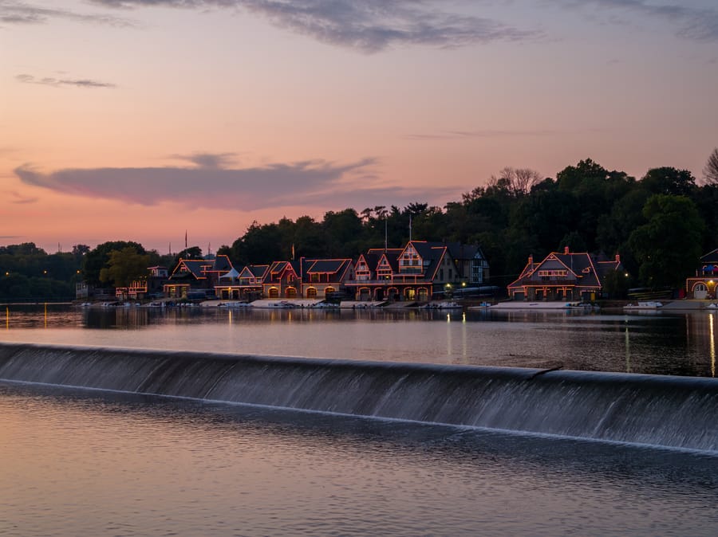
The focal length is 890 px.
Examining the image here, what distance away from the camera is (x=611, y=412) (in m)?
26.2

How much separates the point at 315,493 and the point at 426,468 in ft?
11.7

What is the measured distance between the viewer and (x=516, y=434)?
26922 millimetres

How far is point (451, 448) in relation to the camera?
2544cm

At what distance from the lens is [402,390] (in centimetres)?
3112

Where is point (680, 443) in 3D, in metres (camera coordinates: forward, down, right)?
(24.25, 4.75, 8.70)

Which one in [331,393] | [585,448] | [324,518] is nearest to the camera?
[324,518]

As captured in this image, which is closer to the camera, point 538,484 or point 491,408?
point 538,484

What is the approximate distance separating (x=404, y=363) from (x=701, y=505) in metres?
15.4

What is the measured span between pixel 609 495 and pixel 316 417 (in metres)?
12.7

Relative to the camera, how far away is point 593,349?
60156 millimetres

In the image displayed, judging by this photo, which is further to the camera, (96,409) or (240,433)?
(96,409)

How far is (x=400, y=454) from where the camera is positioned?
24.9 metres

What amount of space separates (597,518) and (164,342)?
59012mm

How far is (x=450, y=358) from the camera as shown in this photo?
5394cm

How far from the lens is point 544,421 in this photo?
89.0 ft

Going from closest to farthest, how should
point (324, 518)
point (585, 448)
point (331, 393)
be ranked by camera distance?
1. point (324, 518)
2. point (585, 448)
3. point (331, 393)

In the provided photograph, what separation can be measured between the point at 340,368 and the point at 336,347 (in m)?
30.1

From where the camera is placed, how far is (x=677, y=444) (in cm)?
2427

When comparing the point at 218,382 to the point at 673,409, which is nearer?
the point at 673,409

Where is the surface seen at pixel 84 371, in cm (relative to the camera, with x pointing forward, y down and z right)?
(4159, 480, -1278)

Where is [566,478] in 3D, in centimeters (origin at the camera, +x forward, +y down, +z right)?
(2198, 516, 509)

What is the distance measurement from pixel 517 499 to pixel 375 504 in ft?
10.6
